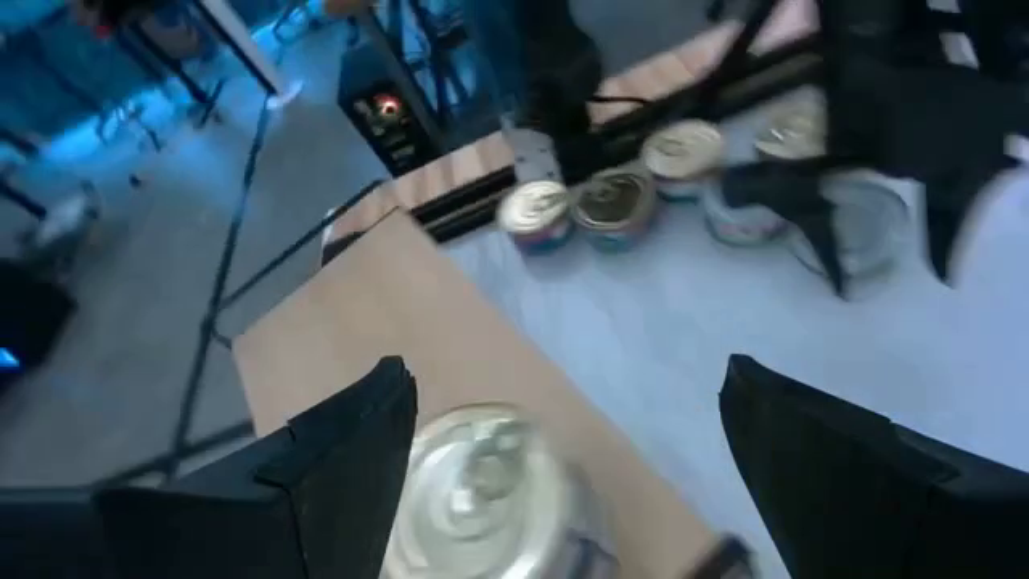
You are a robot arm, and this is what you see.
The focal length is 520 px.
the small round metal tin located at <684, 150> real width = 7.6cm.
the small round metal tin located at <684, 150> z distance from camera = 52.4cm.
